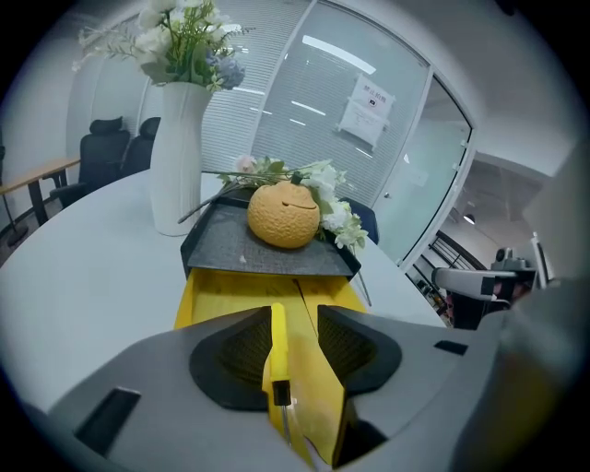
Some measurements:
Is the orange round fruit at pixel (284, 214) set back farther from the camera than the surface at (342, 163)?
No.

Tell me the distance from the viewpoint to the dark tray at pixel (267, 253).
I'd estimate 0.157 m.

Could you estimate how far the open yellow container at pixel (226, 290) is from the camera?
About 0.155 m from the camera.

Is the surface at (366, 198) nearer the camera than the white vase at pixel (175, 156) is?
No.

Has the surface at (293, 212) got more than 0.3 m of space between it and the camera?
No.

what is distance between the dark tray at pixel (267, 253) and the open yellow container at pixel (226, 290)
Somewhere around 0.071 m.

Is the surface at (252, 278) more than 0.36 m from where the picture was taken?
No.

